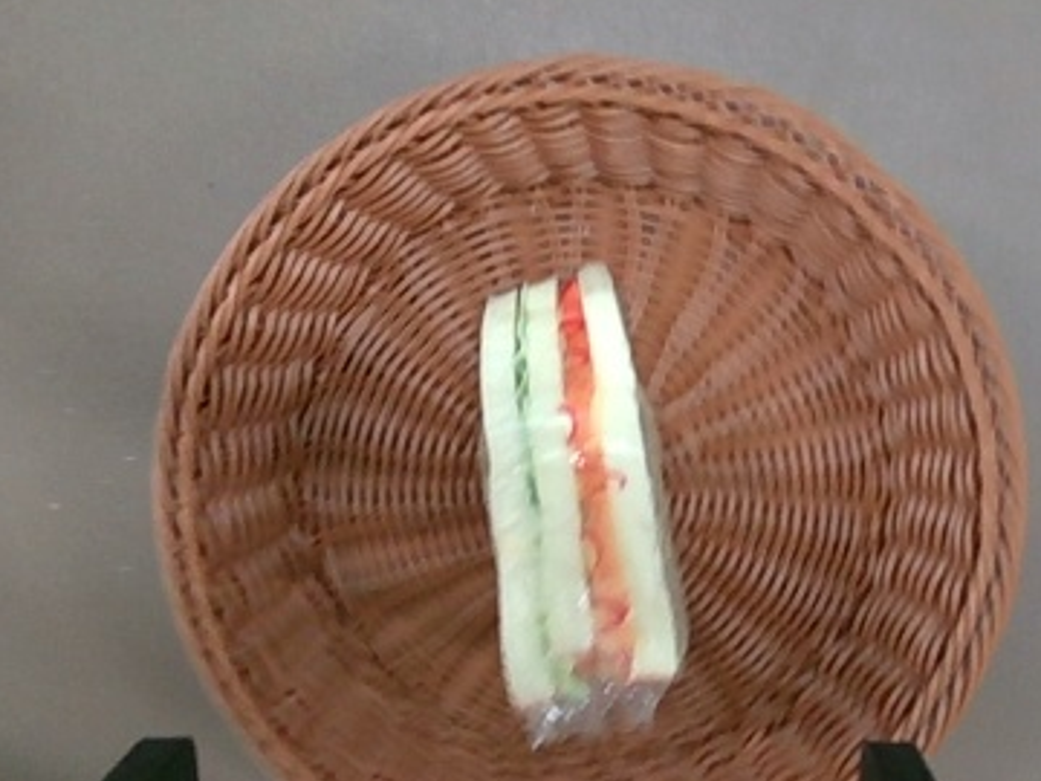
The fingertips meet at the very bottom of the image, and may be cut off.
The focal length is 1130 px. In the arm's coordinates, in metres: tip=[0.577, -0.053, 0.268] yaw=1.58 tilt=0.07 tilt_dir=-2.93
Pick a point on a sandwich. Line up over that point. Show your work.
Sandwich: pixel (579, 510)
Spot straight below the gripper: (583, 525)
Gap right in the image ≈ -0.001 m
Gap up in the image ≈ 0.004 m
Image right, in the arm's axes = (cos(yaw), sin(yaw)) = (cos(1.58), sin(1.58)) = (-0.009, 1.000)
Image up, in the arm's axes = (-sin(yaw), cos(yaw)) = (-1.000, -0.009)
Move = gap right · image right + gap up · image up = -0.001 · (-0.009, 1.000) + 0.004 · (-1.000, -0.009) = (-0.004, -0.001) m
Target = tip + move = (0.577, -0.053) + (-0.004, -0.001) = (0.573, -0.054) m
Length of the move = √((-0.004)² + (-0.001)²) = 0.004 m
Lined up before the move (within 0.02 m)? 0.004 < 0.02, so yes
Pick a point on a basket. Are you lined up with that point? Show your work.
Basket: pixel (845, 444)
Spot straight below the gripper: (583, 525)
Gap right in the image ≈ 0.093 m
Gap up in the image ≈ 0.011 m
Image right, in the arm's axes = (cos(yaw), sin(yaw)) = (cos(1.58), sin(1.58)) = (-0.009, 1.000)
Image up, in the arm's axes = (-sin(yaw), cos(yaw)) = (-1.000, -0.009)
Move = gap right · image right + gap up · image up = 0.093 · (-0.009, 1.000) + 0.011 · (-1.000, -0.009) = (-0.012, 0.093) m
Target = tip + move = (0.577, -0.053) + (-0.012, 0.093) = (0.565, 0.040) m
Length of the move = √((-0.012)² + 0.093²) = 0.094 m
Lined up (within 0.02 m)? 0.094 ≥ 0.02, so no
